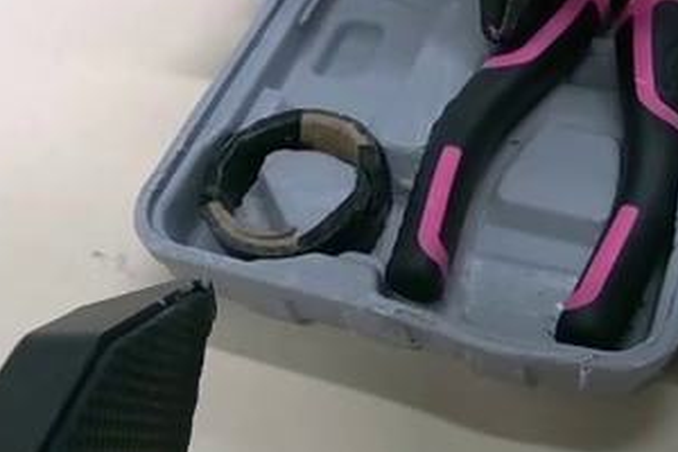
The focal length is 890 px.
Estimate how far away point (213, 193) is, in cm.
21.1
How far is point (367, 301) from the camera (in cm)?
18.4
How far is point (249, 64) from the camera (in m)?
0.233
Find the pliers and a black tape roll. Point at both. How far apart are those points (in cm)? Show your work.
Pliers: at (665, 30), depth: about 21.7 cm
Black tape roll: at (319, 132), depth: about 22.0 cm
Gap across the image: about 8.8 cm
Depth gap = 22.0 - 21.7 = 0.3 cm
Total distance = sqrt(gap across the image^2 + depth gap^2) = sqrt(8.8^2 + 0.3^2) = 8.8 cm
